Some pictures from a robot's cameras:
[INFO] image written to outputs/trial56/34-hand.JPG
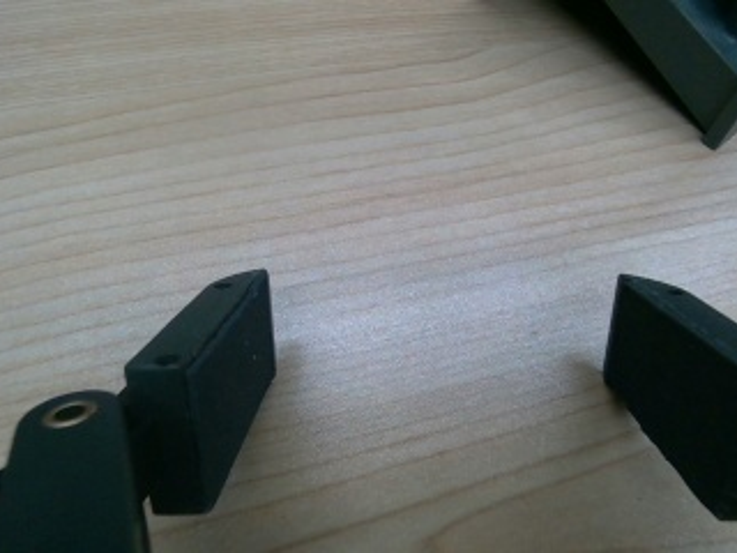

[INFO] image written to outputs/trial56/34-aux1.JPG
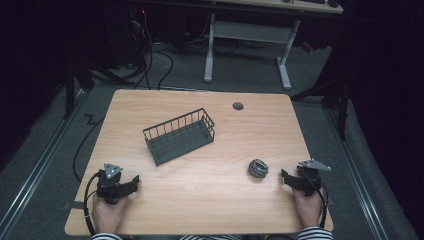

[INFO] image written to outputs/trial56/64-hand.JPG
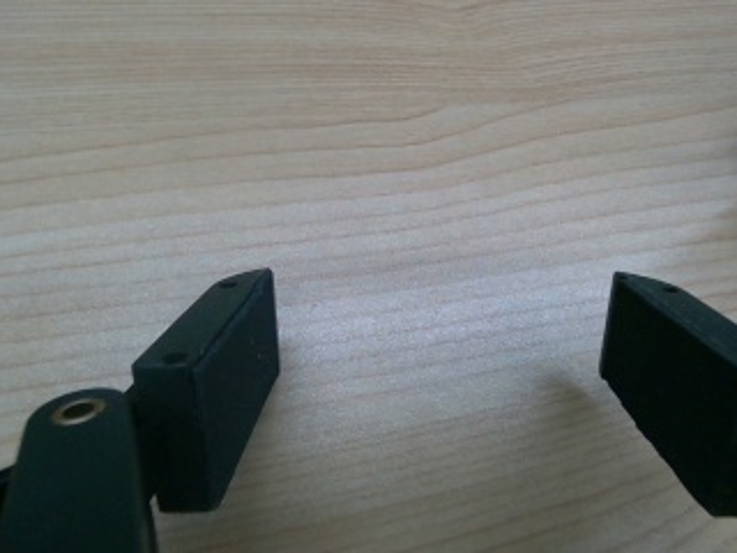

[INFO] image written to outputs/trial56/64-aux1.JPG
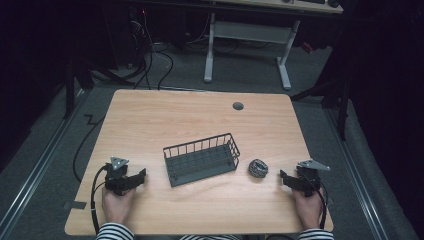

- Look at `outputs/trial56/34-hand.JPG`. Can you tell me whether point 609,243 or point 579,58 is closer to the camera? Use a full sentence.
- Between point 609,243 and point 579,58, the one more in the foreground is point 609,243.
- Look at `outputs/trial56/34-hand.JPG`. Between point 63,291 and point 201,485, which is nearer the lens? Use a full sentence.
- Point 201,485 and point 63,291 differ in depth, and the closer of them is point 201,485.
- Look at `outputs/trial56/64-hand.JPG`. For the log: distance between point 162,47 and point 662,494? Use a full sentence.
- The vector from point 162,47 to point 662,494 has a length of 0.175 metres.
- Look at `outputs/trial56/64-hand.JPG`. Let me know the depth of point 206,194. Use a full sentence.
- Looking through the camera, point 206,194 is about 0.128 metres away.
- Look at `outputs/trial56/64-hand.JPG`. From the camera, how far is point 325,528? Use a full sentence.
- Looking through the camera, point 325,528 is about 0.092 metres away.
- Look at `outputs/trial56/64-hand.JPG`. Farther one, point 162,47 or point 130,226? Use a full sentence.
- Checking point 162,47 against point 130,226, the farther from the camera turns out to be point 162,47.
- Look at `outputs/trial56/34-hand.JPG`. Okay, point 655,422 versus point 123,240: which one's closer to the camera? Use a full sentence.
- Comparing point 655,422 with point 123,240, the nearer to the camera is point 655,422.
